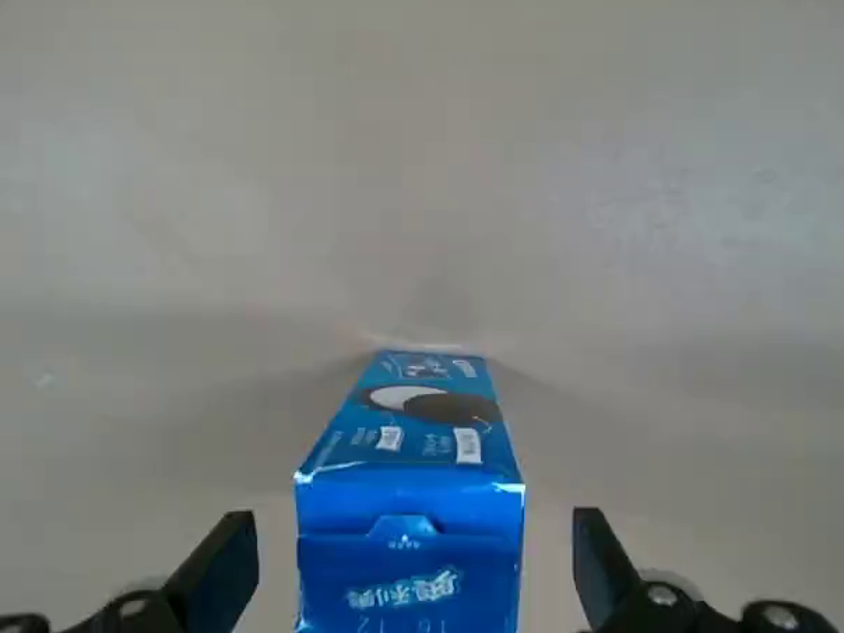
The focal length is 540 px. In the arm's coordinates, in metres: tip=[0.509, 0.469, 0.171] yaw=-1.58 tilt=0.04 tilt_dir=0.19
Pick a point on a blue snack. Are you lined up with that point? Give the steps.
Blue snack: pixel (410, 533)
Where the gripper would land: (419, 513)
Error right in the image ≈ -0.002 m
Error up in the image ≈ 0.001 m
Image right, in the arm's axes = (cos(yaw), sin(yaw)) = (cos(-1.58), sin(-1.58)) = (-0.009, -1.000)
Image up, in the arm's axes = (-sin(yaw), cos(yaw)) = (1.000, -0.009)
Move = error right × image right + error up × image up = -0.002 × (-0.009, -1.000) + 0.001 × (1.000, -0.009) = (0.001, 0.002) m
Goal = tip + move = (0.509, 0.469) + (0.001, 0.002) = (0.510, 0.471) m
Length of the move = √(0.001² + 0.002²) = 0.002 m
Lined up (within 0.02 m)? 0.002 < 0.02, so yes
